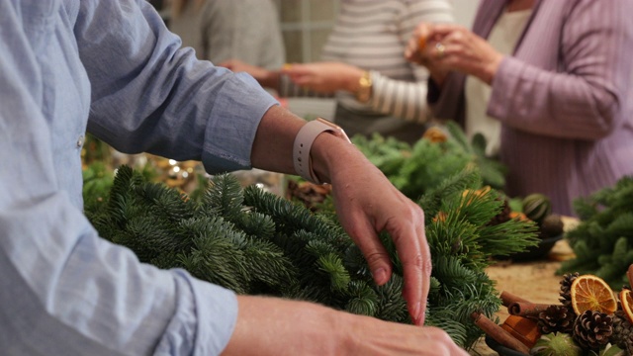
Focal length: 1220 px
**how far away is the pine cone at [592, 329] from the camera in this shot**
1.19m

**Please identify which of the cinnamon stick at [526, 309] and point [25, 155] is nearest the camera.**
point [25, 155]

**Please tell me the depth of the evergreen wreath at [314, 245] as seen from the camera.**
1.21m

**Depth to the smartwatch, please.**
1.34m

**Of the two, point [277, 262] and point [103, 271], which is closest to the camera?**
point [103, 271]

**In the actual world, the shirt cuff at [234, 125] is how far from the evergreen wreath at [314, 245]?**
0.25m

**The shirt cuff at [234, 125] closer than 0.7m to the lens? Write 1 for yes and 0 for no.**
0

